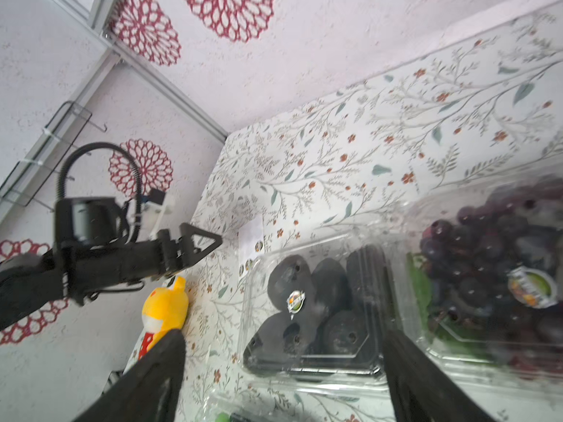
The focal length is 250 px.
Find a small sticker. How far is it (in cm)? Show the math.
Pixel: (532, 285)
Edges: (532, 268), (532, 307)
Apparent size = 307 − 268 = 39 px
Real size ≈ 2.6 cm
Depth = focal length × real size ÷ apparent size = 250 × 2.6 ÷ 39 = 16.7 cm
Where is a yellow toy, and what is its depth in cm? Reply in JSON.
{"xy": [164, 310], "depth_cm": 49.3}
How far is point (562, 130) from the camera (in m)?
0.260
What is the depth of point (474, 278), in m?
0.192
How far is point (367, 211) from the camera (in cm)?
37.0
